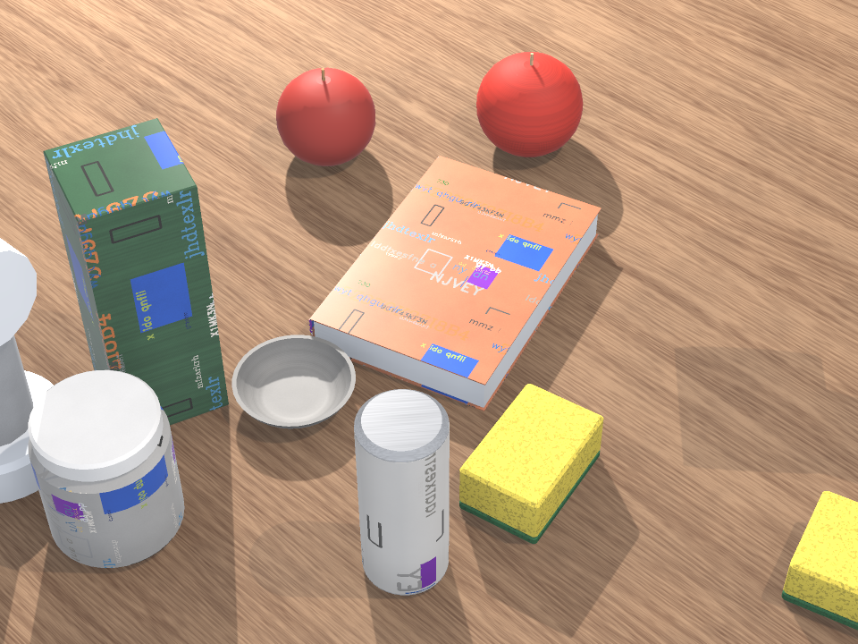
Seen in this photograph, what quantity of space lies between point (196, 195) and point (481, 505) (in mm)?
259

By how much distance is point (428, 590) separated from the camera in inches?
37.54

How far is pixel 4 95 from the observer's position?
1299mm

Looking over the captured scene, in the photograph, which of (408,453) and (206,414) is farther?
(206,414)

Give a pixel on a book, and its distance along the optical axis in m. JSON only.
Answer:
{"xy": [458, 281], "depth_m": 1.103}

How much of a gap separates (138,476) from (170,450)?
0.101ft

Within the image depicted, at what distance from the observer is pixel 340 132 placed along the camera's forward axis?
1.187 m

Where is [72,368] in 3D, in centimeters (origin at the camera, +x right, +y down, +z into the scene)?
(-24.5, 3.2, 108.3)

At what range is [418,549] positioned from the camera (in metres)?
0.916

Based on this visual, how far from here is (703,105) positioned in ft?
4.213

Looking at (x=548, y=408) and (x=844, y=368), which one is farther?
(x=844, y=368)

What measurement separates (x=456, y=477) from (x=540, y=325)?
0.489ft

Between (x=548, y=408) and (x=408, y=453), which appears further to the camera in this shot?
(x=548, y=408)

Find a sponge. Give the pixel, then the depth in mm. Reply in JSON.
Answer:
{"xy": [530, 462], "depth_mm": 973}

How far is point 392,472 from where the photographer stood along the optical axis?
2.835 ft

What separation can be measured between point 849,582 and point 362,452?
0.968 feet

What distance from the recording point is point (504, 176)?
3.875ft

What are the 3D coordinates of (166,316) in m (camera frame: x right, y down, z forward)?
(-0.163, -0.004, 0.979)

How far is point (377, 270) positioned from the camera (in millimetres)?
1111
